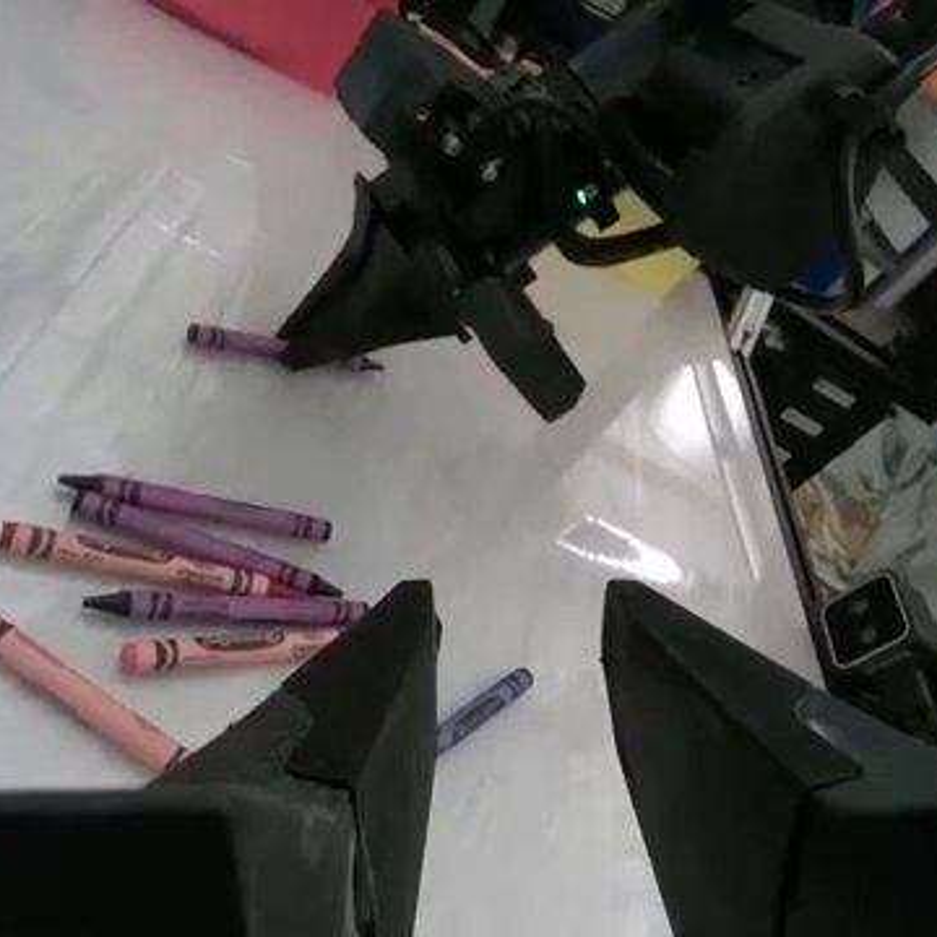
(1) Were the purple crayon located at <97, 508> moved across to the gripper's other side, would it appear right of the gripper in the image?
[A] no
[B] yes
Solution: [B] yes
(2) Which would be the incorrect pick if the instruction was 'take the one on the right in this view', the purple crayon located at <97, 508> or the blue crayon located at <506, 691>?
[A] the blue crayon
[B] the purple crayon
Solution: [B] the purple crayon
